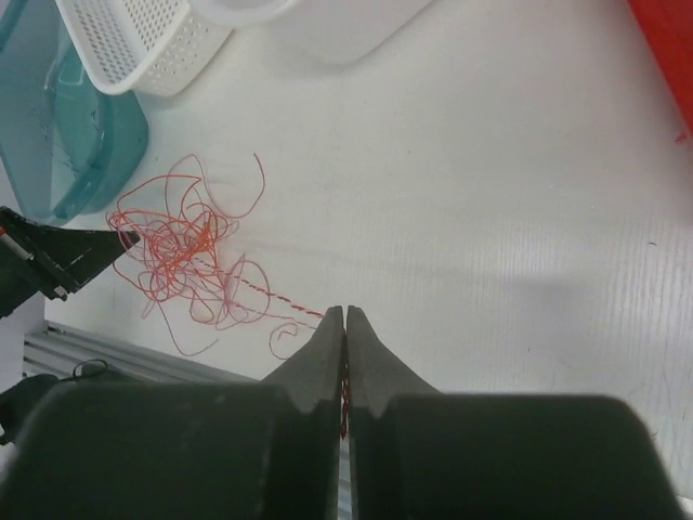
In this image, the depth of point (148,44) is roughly 24 inches.
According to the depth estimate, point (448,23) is 16 inches from the camera.
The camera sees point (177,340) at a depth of 22 inches.
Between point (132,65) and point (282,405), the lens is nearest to point (282,405).
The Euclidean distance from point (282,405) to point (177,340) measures 23 inches.
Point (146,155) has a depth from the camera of 24 inches.
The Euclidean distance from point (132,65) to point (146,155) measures 5 inches.
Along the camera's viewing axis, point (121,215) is 24 inches out.
